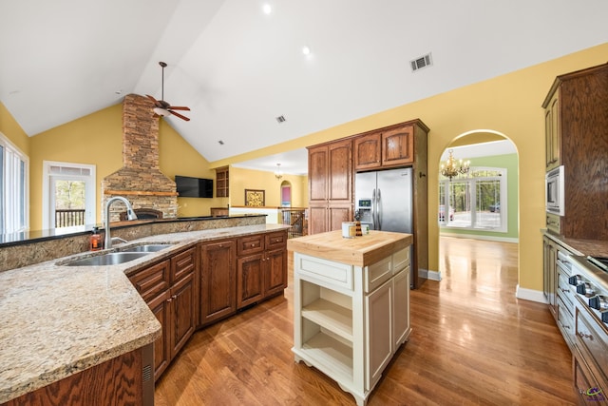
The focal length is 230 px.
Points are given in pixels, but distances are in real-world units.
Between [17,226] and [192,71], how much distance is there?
4422mm

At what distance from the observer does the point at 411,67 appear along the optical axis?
3.23 metres

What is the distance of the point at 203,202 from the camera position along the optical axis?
848cm

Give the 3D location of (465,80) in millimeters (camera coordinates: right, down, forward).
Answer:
(2282, -1737, 3193)

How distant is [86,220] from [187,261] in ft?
20.6

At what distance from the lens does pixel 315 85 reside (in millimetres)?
4004

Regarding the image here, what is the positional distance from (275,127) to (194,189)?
4229 mm

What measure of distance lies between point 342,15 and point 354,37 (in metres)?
0.33

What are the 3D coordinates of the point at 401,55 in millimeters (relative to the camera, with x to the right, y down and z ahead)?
(1345, -2034, 3113)

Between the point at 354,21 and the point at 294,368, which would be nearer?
the point at 294,368

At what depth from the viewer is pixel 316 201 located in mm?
4457

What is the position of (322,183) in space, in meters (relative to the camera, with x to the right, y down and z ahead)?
(0.36, -0.39, 4.35)

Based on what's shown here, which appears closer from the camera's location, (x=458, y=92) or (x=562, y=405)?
(x=562, y=405)

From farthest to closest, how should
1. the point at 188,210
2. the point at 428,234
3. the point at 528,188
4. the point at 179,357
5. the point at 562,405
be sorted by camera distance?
the point at 188,210
the point at 428,234
the point at 528,188
the point at 179,357
the point at 562,405

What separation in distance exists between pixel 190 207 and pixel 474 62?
8402 millimetres

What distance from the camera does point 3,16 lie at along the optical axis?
2035 mm

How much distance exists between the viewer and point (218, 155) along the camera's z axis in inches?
316

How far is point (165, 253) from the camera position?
1.68 m

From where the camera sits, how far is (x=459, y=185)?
24.8 feet

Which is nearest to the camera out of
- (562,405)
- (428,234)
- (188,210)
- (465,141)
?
(562,405)

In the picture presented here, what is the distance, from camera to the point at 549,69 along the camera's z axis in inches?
106

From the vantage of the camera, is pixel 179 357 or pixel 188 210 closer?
pixel 179 357

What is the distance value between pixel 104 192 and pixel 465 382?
7704 mm
